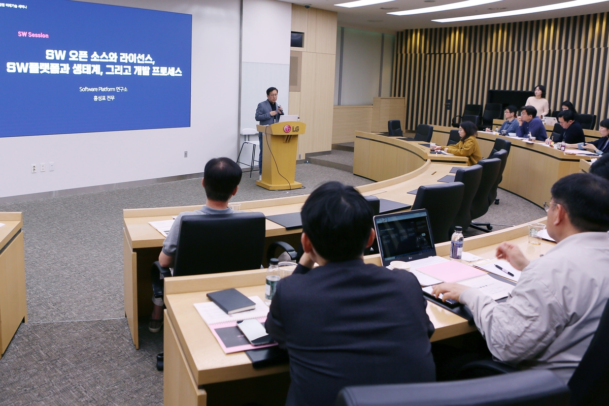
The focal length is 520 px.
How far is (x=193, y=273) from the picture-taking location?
268 centimetres

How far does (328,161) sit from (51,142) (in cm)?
548

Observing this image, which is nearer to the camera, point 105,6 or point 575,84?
point 105,6

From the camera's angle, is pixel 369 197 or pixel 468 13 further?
pixel 468 13

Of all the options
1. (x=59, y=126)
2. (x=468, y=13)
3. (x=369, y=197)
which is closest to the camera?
(x=369, y=197)

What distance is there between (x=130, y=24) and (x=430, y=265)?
22.3 ft

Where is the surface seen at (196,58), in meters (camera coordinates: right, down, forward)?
(-1.84, -2.45, 8.83)

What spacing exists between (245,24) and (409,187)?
5620mm

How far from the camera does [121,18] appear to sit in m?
7.70

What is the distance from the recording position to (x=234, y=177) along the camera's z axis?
2791mm

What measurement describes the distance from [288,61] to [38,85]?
486 cm

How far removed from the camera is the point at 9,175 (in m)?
6.86

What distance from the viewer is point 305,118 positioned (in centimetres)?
1124

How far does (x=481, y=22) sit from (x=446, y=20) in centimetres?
100

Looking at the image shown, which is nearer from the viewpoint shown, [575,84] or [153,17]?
[153,17]

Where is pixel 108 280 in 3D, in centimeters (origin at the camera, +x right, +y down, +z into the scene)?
(-163, 64, 434)

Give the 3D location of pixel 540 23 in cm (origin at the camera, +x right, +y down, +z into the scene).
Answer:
(551, -419, 1212)

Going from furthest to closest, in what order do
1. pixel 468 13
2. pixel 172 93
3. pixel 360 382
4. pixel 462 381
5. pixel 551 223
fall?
pixel 468 13 > pixel 172 93 > pixel 551 223 > pixel 360 382 > pixel 462 381

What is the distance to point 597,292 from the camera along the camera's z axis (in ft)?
5.52

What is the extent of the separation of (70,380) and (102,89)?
573cm

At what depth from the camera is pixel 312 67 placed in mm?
11086

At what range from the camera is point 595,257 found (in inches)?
69.0

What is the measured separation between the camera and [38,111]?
276 inches
